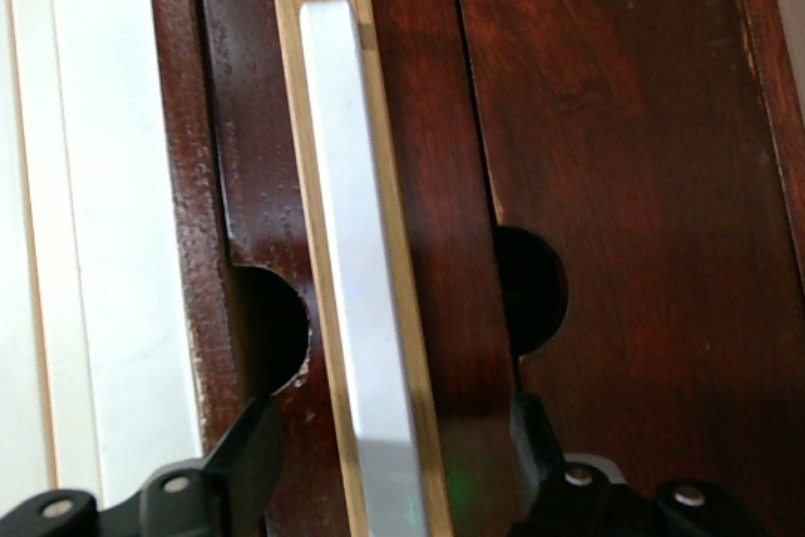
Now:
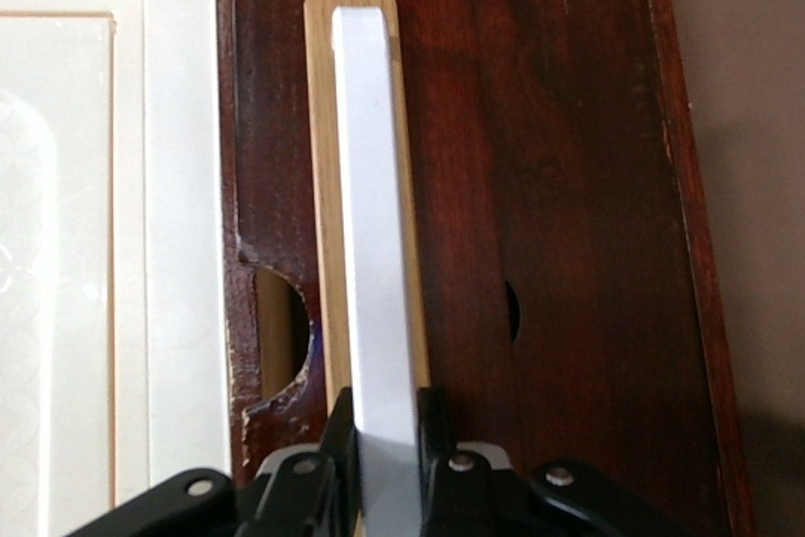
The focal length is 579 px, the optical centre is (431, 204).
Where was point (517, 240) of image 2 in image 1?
[559, 190]
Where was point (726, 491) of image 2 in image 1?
out of view
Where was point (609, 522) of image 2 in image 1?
on the gripper
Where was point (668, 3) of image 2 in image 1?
out of view
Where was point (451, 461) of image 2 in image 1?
on the gripper
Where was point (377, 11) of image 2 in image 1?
moved
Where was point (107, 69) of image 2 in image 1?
[4, 2]
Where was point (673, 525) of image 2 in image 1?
on the gripper
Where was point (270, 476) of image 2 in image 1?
on the gripper
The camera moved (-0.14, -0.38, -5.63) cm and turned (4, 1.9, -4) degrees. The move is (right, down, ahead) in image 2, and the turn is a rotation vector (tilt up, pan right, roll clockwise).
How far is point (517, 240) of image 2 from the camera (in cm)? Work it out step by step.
In image 1: (559, 190)
Lens distortion: small
With the camera's turn undone = (559, 190) rotated by (-4, -1.9, 4) degrees = (538, 239)
Disparity in x = 538 − 517 = 21 px
Pixels from centre = 538 − 431 = 107 px
Depth = (focal length × move right − pixels from centre × move ahead) / disparity = (579 × (-0.14) − 107 × (-5.63)) / 21 = (-81.06 − (-602.41)) / 21 = 521.35 / 21 = 24.8 cm
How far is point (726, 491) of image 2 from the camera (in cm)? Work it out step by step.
In image 1: out of view, so can't triangulate
Depth by eye ≈ 24.2 cm
